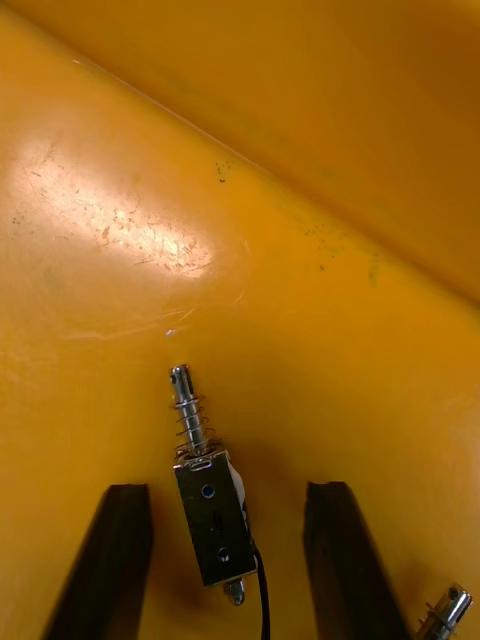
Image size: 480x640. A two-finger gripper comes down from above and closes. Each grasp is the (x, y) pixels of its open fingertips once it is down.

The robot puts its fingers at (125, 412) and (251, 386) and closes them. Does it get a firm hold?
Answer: No

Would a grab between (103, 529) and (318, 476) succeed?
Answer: Yes

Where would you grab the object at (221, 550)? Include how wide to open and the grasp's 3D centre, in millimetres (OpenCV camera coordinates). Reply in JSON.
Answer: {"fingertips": [[145, 528], [284, 486]], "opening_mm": 38, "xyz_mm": [-4, 52, 104]}

